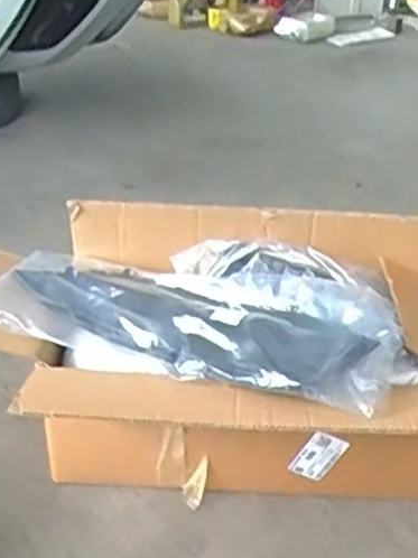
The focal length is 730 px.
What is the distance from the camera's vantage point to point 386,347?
3.071 feet

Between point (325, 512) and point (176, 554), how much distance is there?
9.19 inches

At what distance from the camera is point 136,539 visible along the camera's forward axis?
1023 mm

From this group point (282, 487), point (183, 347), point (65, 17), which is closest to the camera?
point (183, 347)

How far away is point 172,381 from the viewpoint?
96.7cm

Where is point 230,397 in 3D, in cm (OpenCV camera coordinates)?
(2.8, 15.4, 93.4)

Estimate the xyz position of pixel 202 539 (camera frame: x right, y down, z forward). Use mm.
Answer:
(-10, 379, 1028)

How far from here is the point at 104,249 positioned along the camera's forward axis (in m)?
1.218

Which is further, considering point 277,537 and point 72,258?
point 72,258

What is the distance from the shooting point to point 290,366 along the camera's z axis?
0.932 meters

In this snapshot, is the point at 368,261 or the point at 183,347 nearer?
the point at 183,347

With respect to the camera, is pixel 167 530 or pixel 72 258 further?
pixel 72 258

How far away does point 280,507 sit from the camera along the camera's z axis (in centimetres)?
107.2

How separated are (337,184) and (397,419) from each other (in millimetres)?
1109

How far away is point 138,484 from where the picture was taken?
109.7 cm

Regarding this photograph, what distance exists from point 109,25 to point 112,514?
1637 mm

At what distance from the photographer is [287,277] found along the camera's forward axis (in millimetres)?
1093

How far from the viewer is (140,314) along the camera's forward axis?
3.417ft

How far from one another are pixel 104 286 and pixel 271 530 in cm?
44.3

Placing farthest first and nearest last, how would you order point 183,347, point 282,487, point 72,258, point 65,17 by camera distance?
point 65,17
point 72,258
point 282,487
point 183,347

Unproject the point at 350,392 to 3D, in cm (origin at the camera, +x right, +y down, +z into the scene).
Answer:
(17.7, 14.3, 89.9)

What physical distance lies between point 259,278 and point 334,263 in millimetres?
120

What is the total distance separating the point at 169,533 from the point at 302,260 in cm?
45.5
